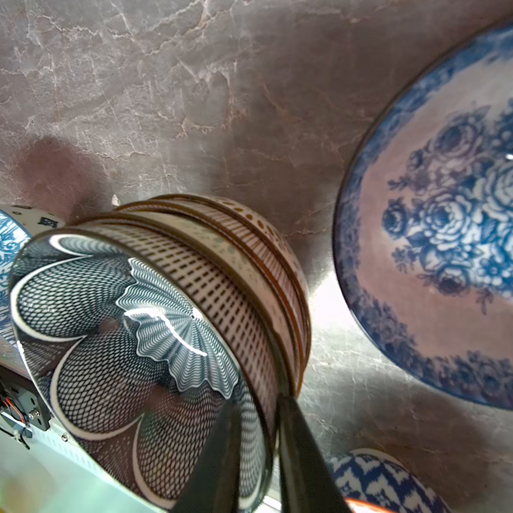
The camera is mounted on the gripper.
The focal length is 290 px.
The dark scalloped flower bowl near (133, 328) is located 90 millimetres from the end effector's fingertips.
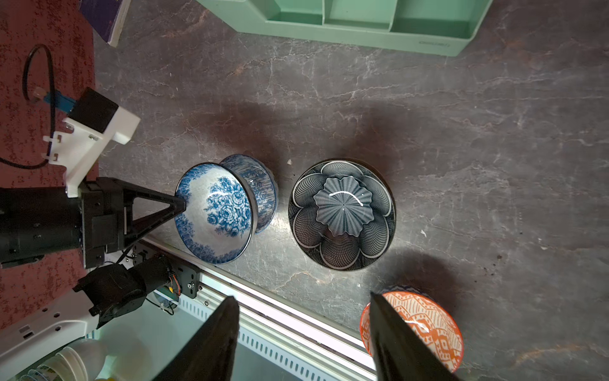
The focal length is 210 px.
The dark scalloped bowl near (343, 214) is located 184 millimetres from the end effector's fingertips.
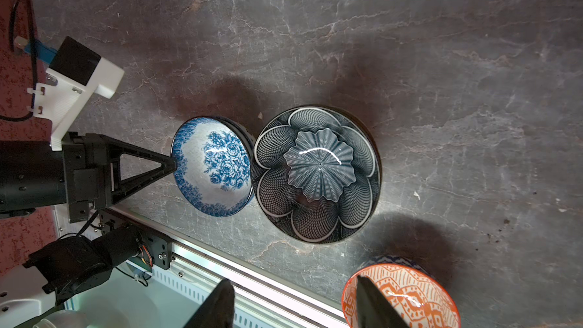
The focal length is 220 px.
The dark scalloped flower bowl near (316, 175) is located 146 millimetres from the end effector's fingertips.
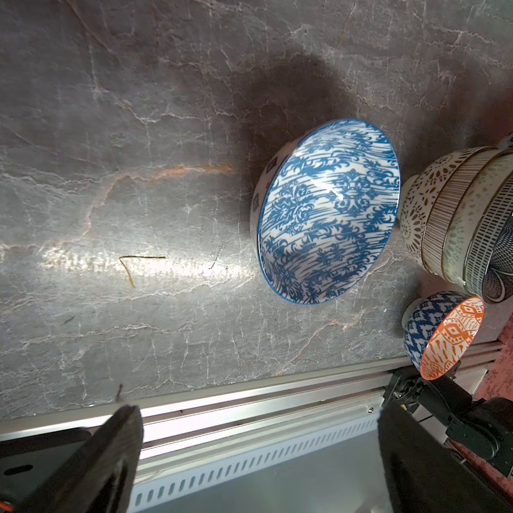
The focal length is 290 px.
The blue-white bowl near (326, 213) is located 176 millimetres from the end effector's fingertips.
